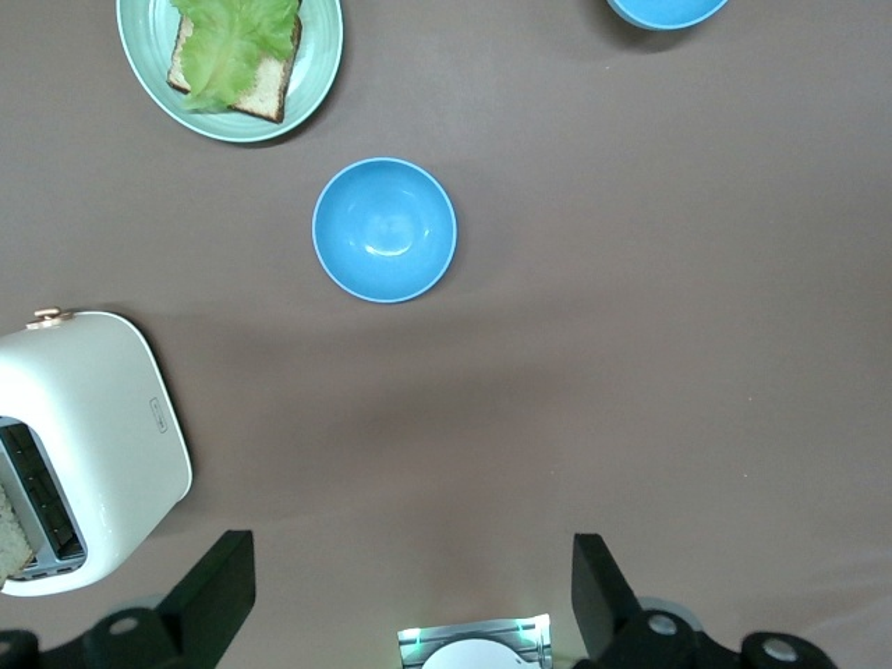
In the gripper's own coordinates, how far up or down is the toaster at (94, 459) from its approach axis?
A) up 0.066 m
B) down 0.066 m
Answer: B
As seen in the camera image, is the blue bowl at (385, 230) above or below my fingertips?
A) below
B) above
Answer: B
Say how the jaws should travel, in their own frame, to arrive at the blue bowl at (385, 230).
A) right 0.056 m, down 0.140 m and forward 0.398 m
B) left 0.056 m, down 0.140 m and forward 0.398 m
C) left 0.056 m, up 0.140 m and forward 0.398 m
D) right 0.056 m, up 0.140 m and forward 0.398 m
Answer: C
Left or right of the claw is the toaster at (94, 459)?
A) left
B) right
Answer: A
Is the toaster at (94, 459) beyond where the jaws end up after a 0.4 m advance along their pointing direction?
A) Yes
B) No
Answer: B
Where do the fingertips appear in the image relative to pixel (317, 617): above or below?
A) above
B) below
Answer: A
